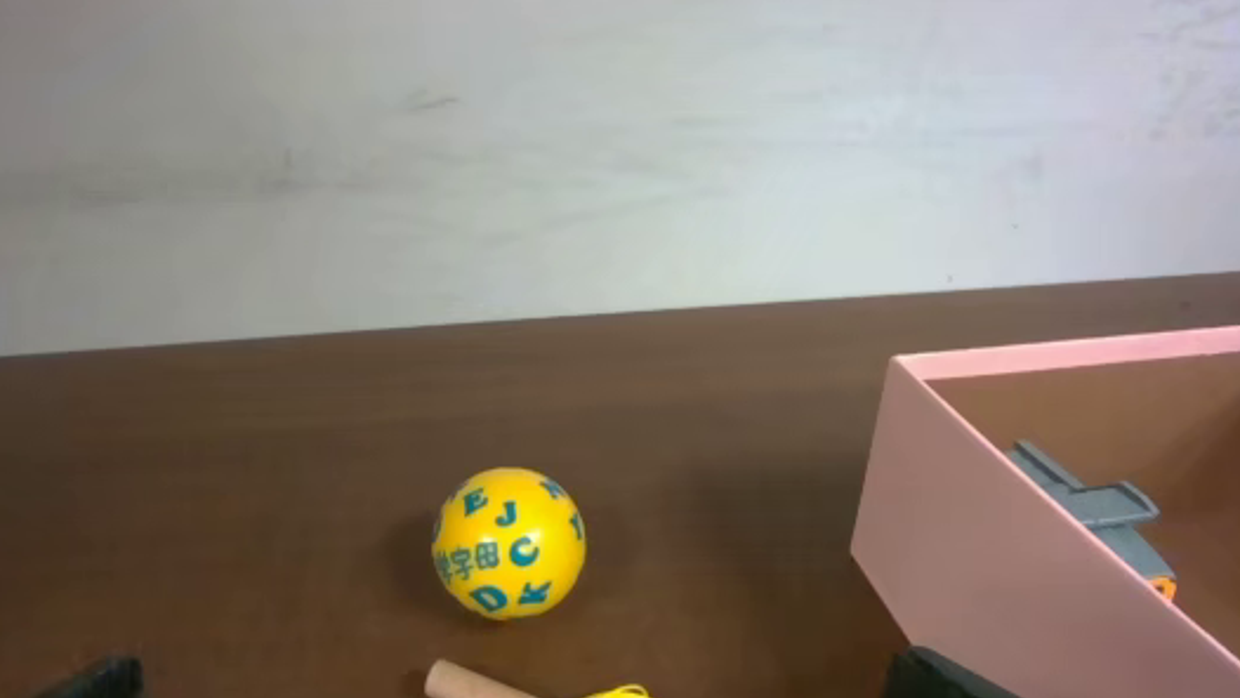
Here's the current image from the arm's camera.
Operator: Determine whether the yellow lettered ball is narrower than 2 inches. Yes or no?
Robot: no
